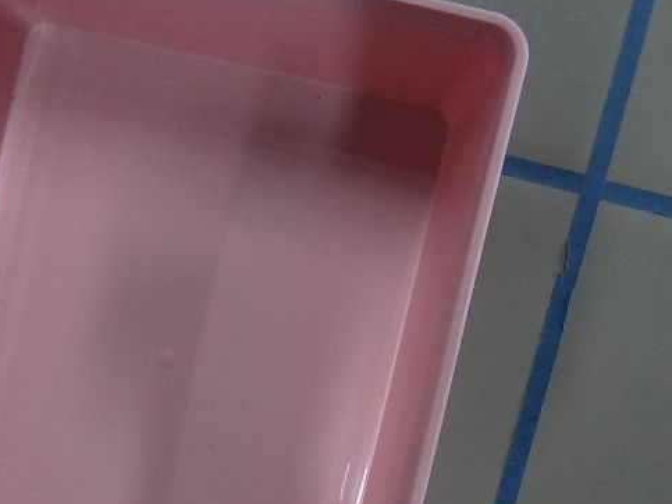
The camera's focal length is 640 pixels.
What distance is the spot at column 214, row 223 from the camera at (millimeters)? 326 mm
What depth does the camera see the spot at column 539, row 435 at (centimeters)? 32.3 cm
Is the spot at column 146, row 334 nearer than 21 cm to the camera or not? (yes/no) no
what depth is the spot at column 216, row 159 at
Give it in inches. 12.8 in
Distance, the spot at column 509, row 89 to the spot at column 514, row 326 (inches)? 5.5 in
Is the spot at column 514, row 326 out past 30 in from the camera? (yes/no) no
